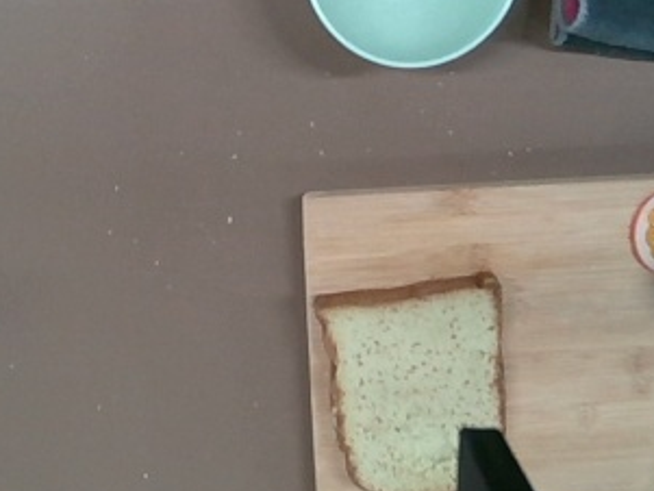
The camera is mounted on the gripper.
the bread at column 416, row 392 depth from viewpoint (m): 0.55
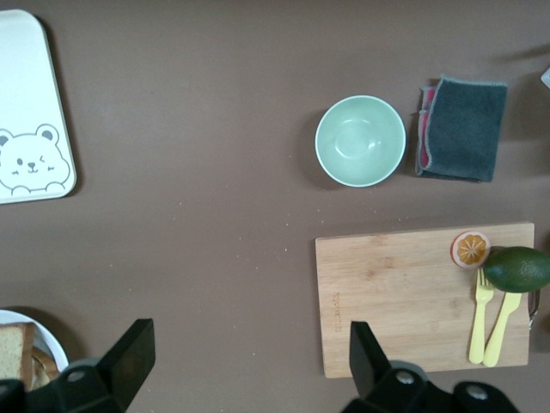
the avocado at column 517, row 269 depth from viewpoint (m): 0.45
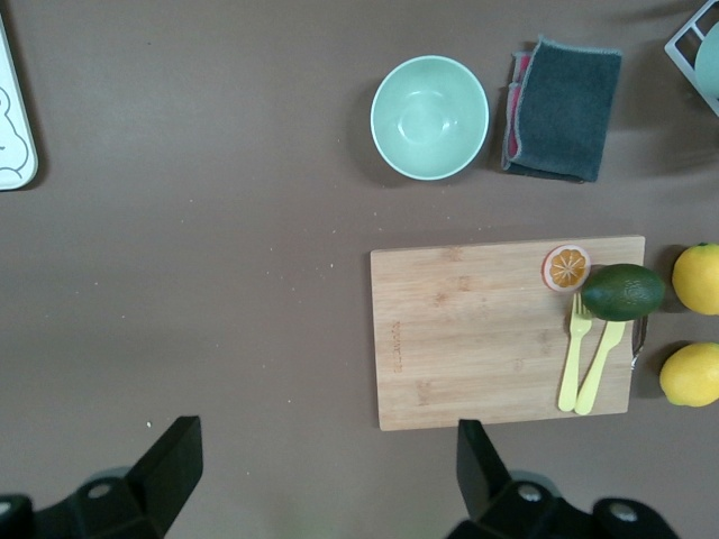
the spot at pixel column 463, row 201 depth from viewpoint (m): 0.51
